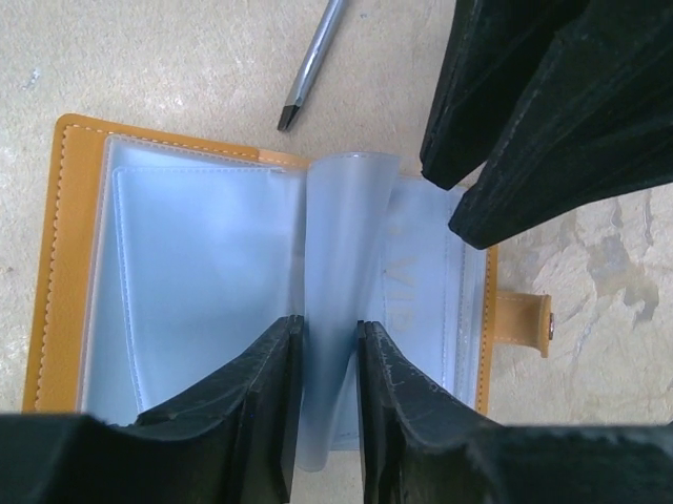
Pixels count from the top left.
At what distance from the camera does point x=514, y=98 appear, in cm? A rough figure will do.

11 cm.

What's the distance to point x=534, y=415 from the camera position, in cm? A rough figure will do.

19 cm.

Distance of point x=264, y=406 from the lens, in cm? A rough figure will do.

8 cm.

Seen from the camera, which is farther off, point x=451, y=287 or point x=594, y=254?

Point x=594, y=254.

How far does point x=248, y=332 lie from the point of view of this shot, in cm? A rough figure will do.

15 cm.

